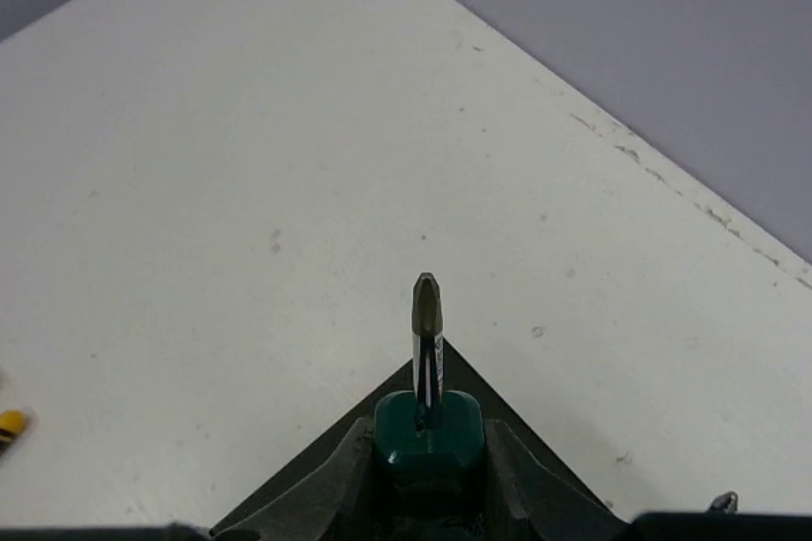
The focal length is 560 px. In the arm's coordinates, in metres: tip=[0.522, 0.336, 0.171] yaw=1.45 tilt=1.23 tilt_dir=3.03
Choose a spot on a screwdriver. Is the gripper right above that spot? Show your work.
Screwdriver: pixel (10, 422)
Going straight down, the gripper lands at: (428, 432)
Gap right in the picture ≈ -0.249 m
Gap up in the picture ≈ 0.047 m
Picture right, in the arm's axes = (cos(yaw), sin(yaw)) = (cos(1.45), sin(1.45)) = (0.121, 0.993)
Picture up, in the arm's axes = (-sin(yaw), cos(yaw)) = (-0.993, 0.121)
Move = gap right × picture right + gap up × picture up = -0.249 × (0.121, 0.993) + 0.047 × (-0.993, 0.121) = (-0.077, -0.242) m
Goal = tip + move = (0.522, 0.336) + (-0.077, -0.242) = (0.445, 0.094) m
Distance to move = √((-0.077)² + (-0.242)²) = 0.254 m
Lined up (within 0.02 m)? 0.254 ≥ 0.02, so no
